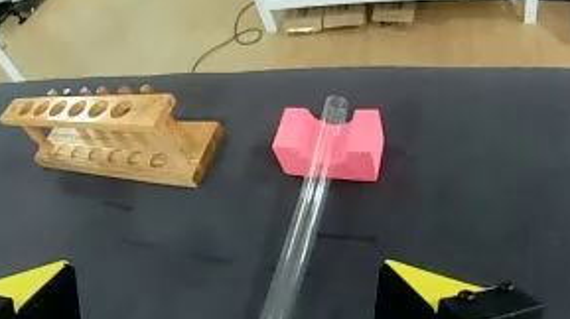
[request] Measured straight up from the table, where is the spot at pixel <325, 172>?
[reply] 1.6cm.
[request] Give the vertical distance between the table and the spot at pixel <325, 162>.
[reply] 1.9cm.
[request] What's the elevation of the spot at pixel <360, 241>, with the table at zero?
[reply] 0.0cm.
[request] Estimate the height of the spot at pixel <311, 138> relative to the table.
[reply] 2.7cm.
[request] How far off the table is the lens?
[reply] 27.7cm.
